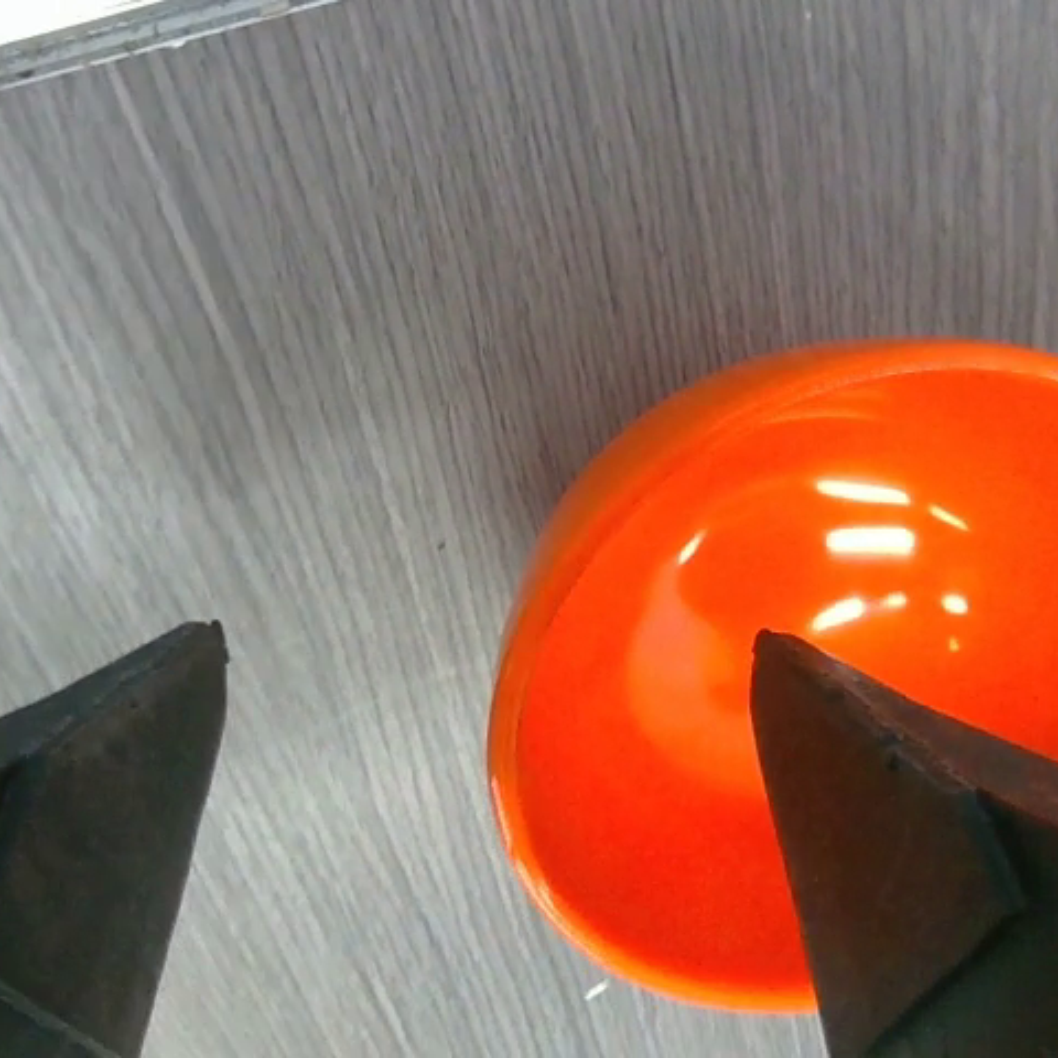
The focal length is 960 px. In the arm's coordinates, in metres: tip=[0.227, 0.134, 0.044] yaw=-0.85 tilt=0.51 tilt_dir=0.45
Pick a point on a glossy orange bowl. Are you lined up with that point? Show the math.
Glossy orange bowl: at (931, 505)
Where the gripper would land: (484, 649)
Error right in the picture ≈ 0.075 m
Error up in the picture ≈ 0.018 m
Picture right, in the arm's axes = (cos(yaw), sin(yaw)) = (cos(-0.85), sin(-0.85)) = (0.660, -0.751)
Picture up, in the arm's axes = (-sin(yaw), cos(yaw)) = (0.751, 0.660)
Move = error right × picture right + error up × picture up = 0.075 × (0.660, -0.751) + 0.018 × (0.751, 0.660) = (0.063, -0.044) m
Target = tip + move = (0.227, 0.134) + (0.063, -0.044) = (0.290, 0.090) m
Distance to move = √(0.063² + (-0.044)²) = 0.077 m
Lined up (within 0.02 m)? 0.077 ≥ 0.02, so no
